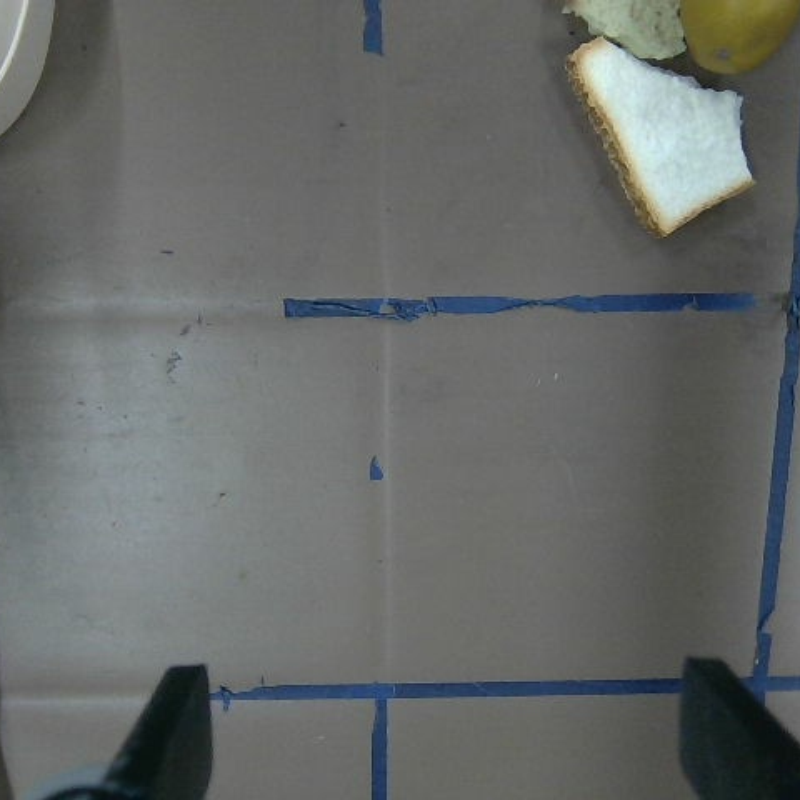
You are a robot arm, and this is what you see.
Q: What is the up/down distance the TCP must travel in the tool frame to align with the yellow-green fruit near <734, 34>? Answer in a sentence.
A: In the eye-in-hand camera, the up/down gap between the gripper's aim and the yellow-green fruit near <734, 34> is 8.2 inches up.
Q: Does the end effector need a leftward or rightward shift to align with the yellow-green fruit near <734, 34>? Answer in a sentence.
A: Compared with the jaws, the yellow-green fruit near <734, 34> is off to the right.
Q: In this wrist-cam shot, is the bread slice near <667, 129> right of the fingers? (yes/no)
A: Yes.
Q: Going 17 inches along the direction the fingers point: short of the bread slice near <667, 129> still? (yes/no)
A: No.
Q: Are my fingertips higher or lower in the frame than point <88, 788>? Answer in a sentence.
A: In the frame, the fingertips appear higher than point <88, 788>.
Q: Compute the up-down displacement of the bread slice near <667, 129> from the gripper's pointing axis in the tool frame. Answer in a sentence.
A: In the gripper's frame, the bread slice near <667, 129> sits relative to its pointing line, up or down, at 6.8 inches up.
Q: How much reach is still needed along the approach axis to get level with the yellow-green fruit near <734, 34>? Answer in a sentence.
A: The yellow-green fruit near <734, 34> lies ahead of the gripper tips, along the gripper axis, by 9.1 inches.
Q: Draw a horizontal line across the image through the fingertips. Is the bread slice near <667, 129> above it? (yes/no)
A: Yes.
